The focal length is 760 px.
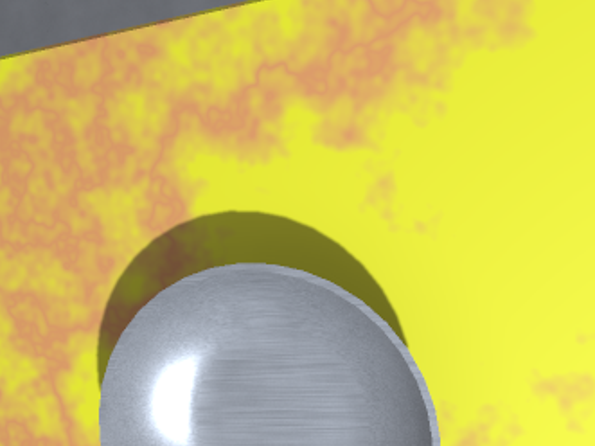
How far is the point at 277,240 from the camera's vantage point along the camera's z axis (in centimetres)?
31.6

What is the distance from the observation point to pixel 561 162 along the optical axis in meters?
0.280

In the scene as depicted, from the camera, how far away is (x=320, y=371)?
31.1cm

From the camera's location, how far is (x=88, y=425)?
35.1cm

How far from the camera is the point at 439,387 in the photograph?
11.85 inches

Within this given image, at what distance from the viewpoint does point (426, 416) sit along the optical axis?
0.275 meters

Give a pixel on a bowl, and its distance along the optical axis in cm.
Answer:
[270, 436], 32.0 cm

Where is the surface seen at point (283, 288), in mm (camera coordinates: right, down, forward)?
(-5, 26, 298)

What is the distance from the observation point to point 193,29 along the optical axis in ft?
1.048

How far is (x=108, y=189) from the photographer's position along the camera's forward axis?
13.27 inches
